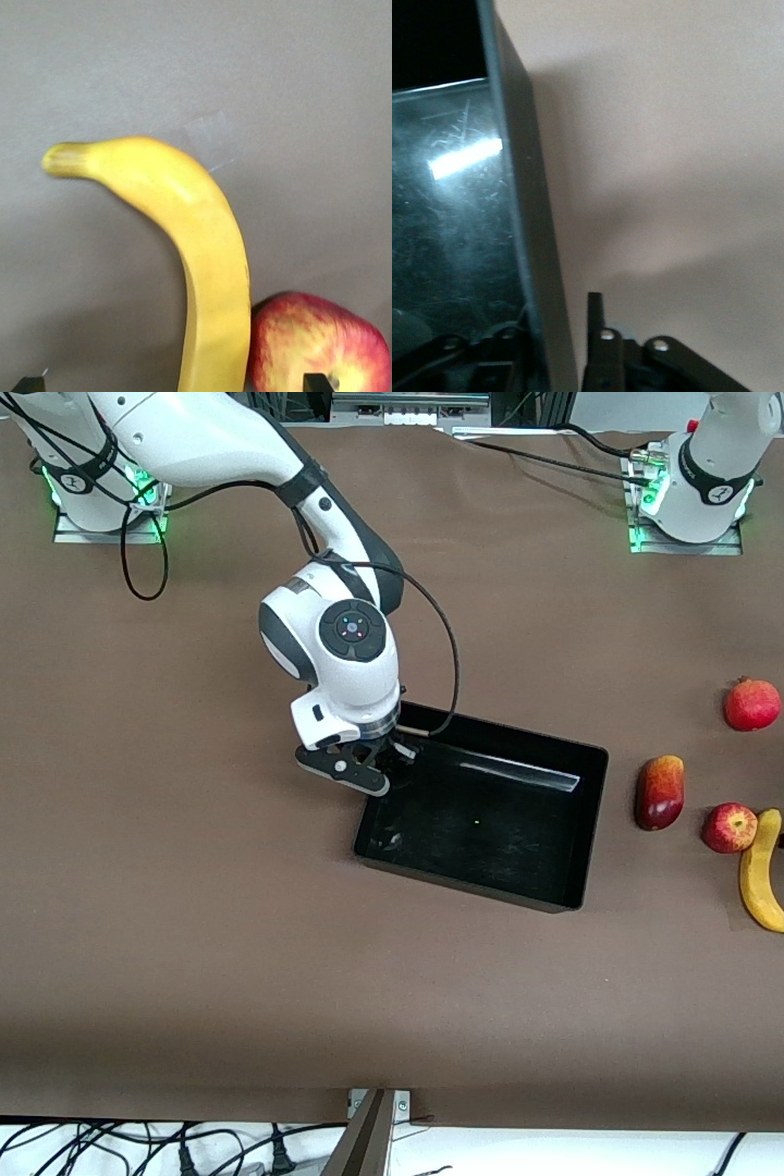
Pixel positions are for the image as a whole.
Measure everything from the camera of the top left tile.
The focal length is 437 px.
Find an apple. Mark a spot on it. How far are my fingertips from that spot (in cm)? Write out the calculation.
Where the fingertips would meet: at (177, 385), depth: about 16.4 cm
Apple: at (320, 357), depth: about 21.2 cm
Ahead = object depth - fingertip depth = 21.2 - 16.4 = 4.8 cm
Right of the fingertips: about 6.7 cm
Down from the fingertips: about 0.5 cm
Total distance = sqrt(ahead^2 + right^2 + down^2) = sqrt(4.8^2 + 6.7^2 + 0.5^2) = 8.3 cm
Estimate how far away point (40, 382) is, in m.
0.146
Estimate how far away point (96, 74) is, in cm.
23.5
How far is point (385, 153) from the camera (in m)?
0.275
